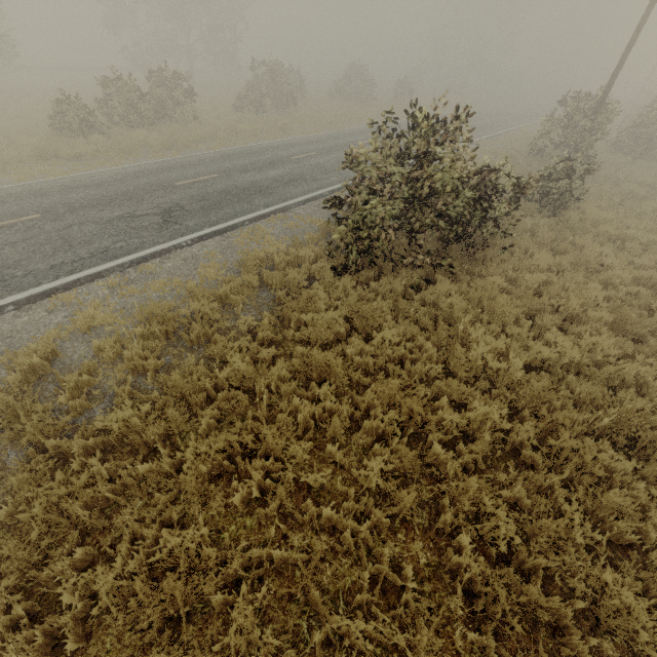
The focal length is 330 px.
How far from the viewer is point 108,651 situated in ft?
10.0

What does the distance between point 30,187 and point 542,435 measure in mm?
15489

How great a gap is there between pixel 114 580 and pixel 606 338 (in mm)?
8051

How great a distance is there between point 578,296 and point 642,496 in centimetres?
470

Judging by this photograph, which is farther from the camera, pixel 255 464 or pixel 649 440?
pixel 649 440

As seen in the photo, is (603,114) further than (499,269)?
Yes

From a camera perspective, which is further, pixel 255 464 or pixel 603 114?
pixel 603 114

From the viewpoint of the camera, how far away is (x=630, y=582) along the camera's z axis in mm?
3412

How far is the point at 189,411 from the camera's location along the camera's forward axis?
5.09 meters

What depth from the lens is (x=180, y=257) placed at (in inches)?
324

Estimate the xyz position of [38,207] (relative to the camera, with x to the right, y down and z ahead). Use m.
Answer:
(-8.26, -3.44, 9.36)

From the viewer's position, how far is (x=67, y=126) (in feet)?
51.4

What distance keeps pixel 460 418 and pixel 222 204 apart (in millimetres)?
9376

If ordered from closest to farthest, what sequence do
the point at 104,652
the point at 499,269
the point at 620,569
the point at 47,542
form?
the point at 104,652
the point at 47,542
the point at 620,569
the point at 499,269

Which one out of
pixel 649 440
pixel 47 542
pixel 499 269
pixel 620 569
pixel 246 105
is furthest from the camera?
pixel 246 105

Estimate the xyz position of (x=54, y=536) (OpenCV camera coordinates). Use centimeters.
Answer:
(-311, 236, 373)

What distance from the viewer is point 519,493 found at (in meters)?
4.22

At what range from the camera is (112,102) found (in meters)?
16.8

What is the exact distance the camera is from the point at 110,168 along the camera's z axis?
1283 cm

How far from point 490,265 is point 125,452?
350 inches
